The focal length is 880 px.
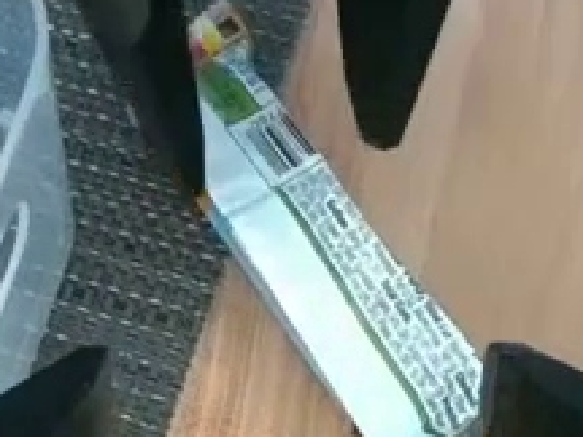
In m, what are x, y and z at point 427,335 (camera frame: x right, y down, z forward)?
(0.031, 0.027, 0.205)

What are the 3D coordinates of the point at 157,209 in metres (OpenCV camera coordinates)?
(-0.035, -0.002, 0.225)

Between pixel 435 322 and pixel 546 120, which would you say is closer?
pixel 435 322

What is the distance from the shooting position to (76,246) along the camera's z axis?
21.8 centimetres

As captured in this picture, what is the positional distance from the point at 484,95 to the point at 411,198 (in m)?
0.038

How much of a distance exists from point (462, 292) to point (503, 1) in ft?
0.296

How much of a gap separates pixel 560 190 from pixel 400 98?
0.068m

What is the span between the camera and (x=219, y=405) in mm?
209

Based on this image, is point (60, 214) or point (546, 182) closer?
point (60, 214)

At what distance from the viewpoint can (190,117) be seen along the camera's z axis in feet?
0.567

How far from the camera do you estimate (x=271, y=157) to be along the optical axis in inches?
8.51

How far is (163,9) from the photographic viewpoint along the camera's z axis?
0.155m

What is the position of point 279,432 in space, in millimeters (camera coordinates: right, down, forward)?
(-3, 51, 208)

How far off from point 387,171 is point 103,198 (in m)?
0.075

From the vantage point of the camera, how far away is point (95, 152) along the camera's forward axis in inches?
9.02

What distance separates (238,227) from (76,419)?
124mm

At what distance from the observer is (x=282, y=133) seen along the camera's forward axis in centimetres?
21.9

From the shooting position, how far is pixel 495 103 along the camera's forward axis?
0.248 meters

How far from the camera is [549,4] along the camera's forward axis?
0.861ft

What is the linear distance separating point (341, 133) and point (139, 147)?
5.5 centimetres

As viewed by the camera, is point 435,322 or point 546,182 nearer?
point 435,322
